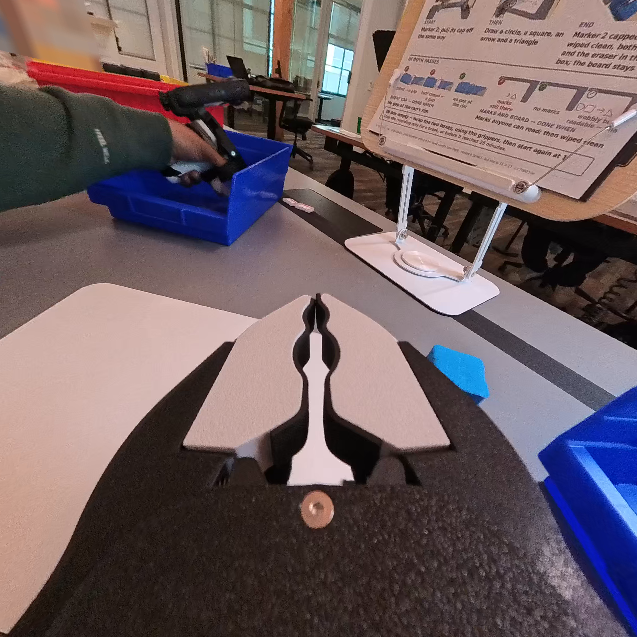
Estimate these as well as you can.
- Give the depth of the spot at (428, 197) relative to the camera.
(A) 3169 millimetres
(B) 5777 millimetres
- A
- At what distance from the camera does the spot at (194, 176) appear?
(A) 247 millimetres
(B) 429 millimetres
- B
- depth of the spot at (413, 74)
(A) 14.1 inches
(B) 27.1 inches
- A
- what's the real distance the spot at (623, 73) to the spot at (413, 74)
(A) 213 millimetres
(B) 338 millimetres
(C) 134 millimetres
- A
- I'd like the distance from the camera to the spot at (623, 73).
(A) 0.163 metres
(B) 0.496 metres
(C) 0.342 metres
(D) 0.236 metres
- D
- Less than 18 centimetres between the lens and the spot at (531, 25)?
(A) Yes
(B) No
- B
